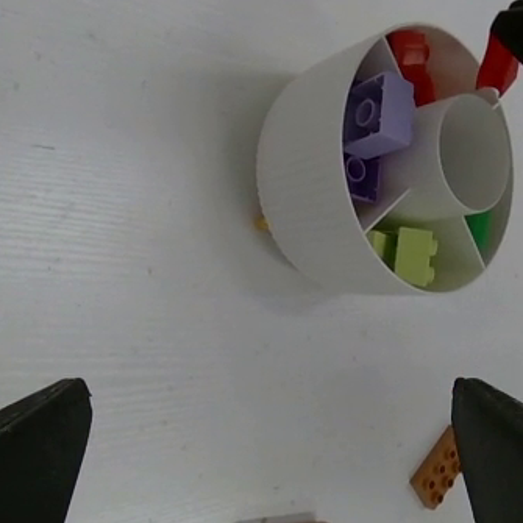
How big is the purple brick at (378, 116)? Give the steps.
True span ≈ 3.9 cm
Edges: (375, 156), (383, 74)
Apparent span = √((383 - 375)² + (156 - 74)²) = 82 px
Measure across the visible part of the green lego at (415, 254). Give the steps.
True span ≈ 3.1 cm
Edges: (412, 284), (418, 230)
Apparent span = √((418 - 412)² + (284 - 230)²) = 54 px
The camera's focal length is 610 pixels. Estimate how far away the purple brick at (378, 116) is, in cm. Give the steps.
Depth = focal length · true span / apparent span = 610 · 3.9 / 82 = 29.0 cm
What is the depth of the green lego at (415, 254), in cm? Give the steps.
Depth = focal length · true span / apparent span = 610 · 3.1 / 54 = 35.0 cm
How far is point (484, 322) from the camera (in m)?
0.530
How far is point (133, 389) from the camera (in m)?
0.334
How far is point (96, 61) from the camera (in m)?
0.316
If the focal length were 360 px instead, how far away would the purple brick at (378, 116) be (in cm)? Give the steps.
Depth = focal length · true span / apparent span = 360 · 3.9 / 82 = 17.1 cm
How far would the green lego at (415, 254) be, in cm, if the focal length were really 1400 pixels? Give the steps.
Depth = focal length · true span / apparent span = 1400 · 3.1 / 54 = 80.4 cm
